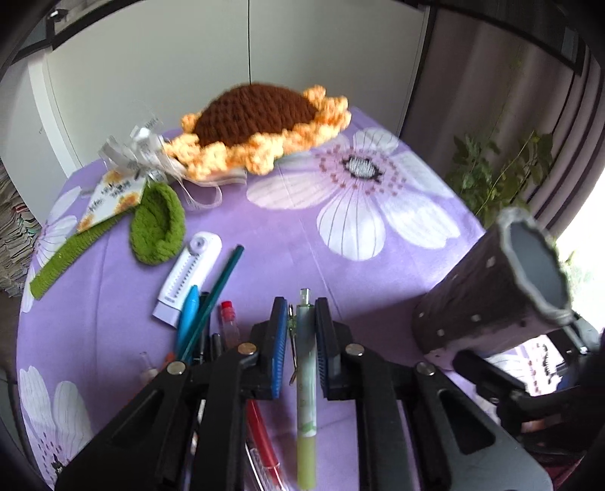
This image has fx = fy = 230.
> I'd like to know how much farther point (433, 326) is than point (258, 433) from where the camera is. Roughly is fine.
0.02 meters behind.
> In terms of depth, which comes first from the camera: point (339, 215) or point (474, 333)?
Point (474, 333) is the nearer one.
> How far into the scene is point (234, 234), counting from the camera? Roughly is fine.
Approximately 0.19 meters.
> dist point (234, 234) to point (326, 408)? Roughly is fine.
It comes to 0.15 meters.
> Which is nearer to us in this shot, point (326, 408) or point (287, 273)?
Closer: point (326, 408)
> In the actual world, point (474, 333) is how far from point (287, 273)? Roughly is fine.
Looks like 0.13 meters.
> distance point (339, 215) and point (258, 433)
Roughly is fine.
That's roughly 0.19 meters.
